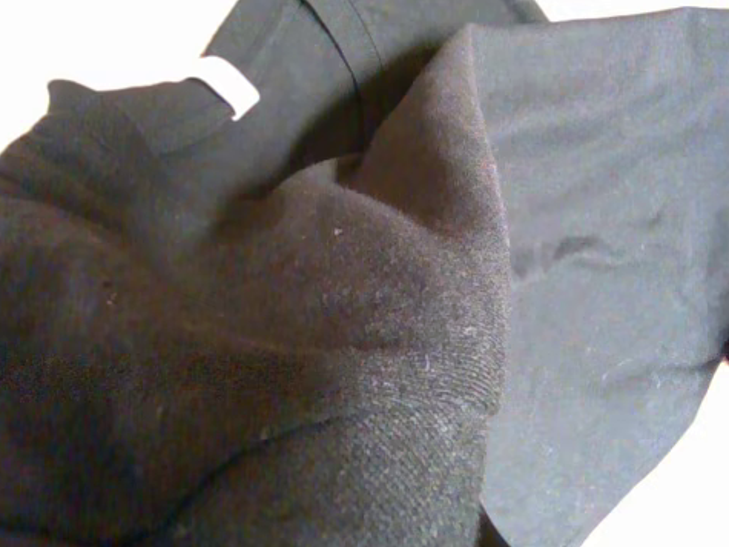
- pixel 723,497-pixel 534,246 closer to camera: Pixel 534,246.
- pixel 666,145 camera range: 13.5 inches.
- closest between pixel 542,258 and pixel 623,420: Pixel 542,258.
- pixel 728,223 camera range: 14.7 inches.
- depth reading for pixel 536,467: 15.5 inches.
